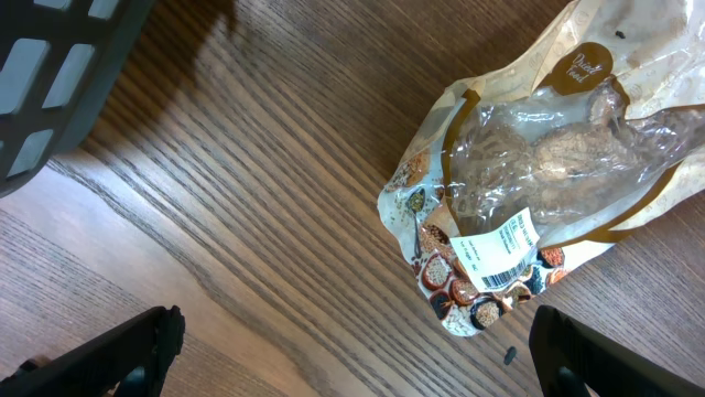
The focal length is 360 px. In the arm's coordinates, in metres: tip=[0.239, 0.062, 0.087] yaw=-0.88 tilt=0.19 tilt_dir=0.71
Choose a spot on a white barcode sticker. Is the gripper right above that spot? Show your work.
White barcode sticker: pixel (492, 251)
Where the gripper would land: (353, 212)
Error right in the picture ≈ 0.067 m
Error up in the picture ≈ -0.011 m
Picture right, in the arm's axes = (cos(yaw), sin(yaw)) = (cos(-0.88), sin(-0.88)) = (0.637, -0.771)
Picture up, in the arm's axes = (-sin(yaw), cos(yaw)) = (0.771, 0.637)
Move = error right × picture right + error up × picture up = 0.067 × (0.637, -0.771) + (-0.011) × (0.771, 0.637) = (0.034, -0.059) m
Target = tip + move = (0.239, 0.062) + (0.034, -0.059) = (0.273, 0.003) m
Length of the move = √(0.034² + (-0.059)²) = 0.068 m
Lined up (within 0.02 m)? 0.068 ≥ 0.02, so no
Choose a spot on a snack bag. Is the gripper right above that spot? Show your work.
Snack bag: pixel (554, 154)
Where the gripper would land: (353, 212)
Error right in the picture ≈ 0.085 m
Error up in the picture ≈ 0.036 m
Picture right, in the arm's axes = (cos(yaw), sin(yaw)) = (cos(-0.88), sin(-0.88)) = (0.637, -0.771)
Picture up, in the arm's axes = (-sin(yaw), cos(yaw)) = (0.771, 0.637)
Move = error right × picture right + error up × picture up = 0.085 × (0.637, -0.771) + 0.036 × (0.771, 0.637) = (0.082, -0.043) m
Target = tip + move = (0.239, 0.062) + (0.082, -0.043) = (0.321, 0.019) m
Length of the move = √(0.082² + (-0.043)²) = 0.093 m
Lined up (within 0.02 m)? 0.093 ≥ 0.02, so no
